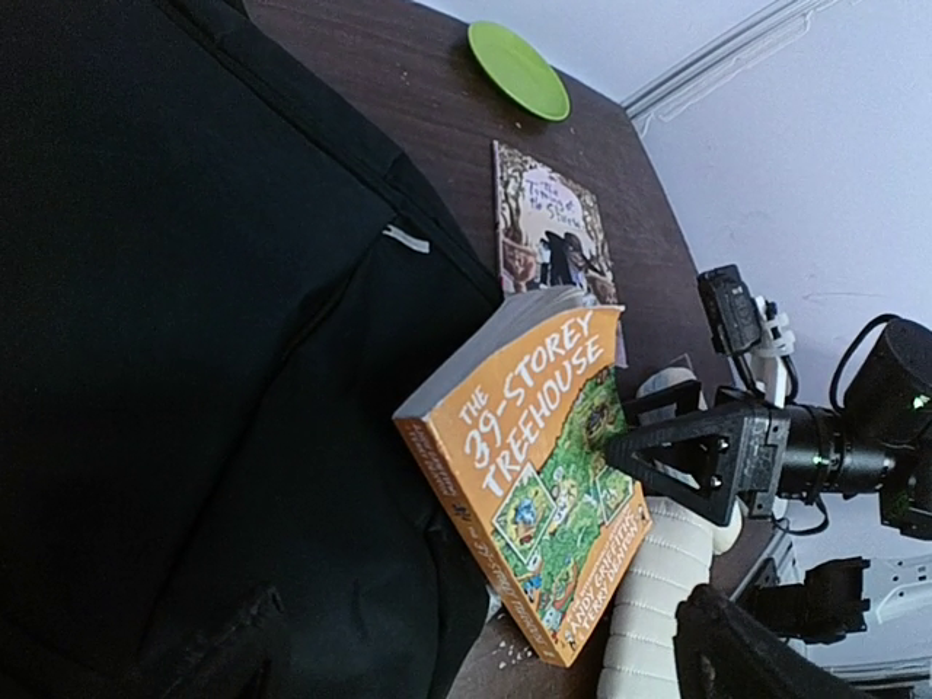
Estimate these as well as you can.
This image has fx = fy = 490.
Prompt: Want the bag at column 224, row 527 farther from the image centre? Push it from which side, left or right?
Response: Right

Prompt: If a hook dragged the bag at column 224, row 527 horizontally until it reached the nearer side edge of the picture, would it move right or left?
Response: Left

